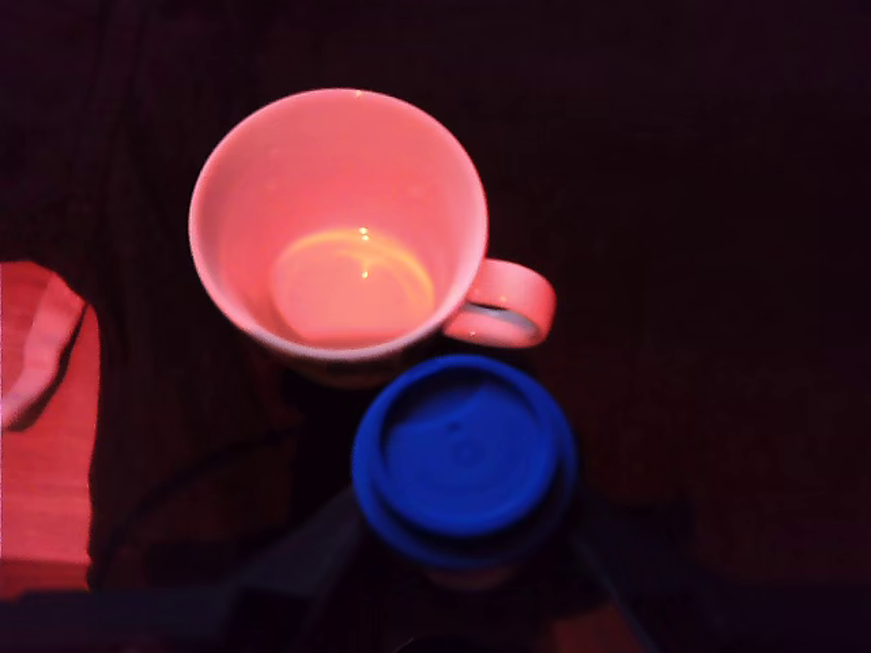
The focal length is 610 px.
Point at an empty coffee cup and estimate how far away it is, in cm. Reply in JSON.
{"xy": [338, 225], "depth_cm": 23.4}
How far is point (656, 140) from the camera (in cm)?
28.8
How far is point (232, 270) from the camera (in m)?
0.192
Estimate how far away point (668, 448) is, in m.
0.248
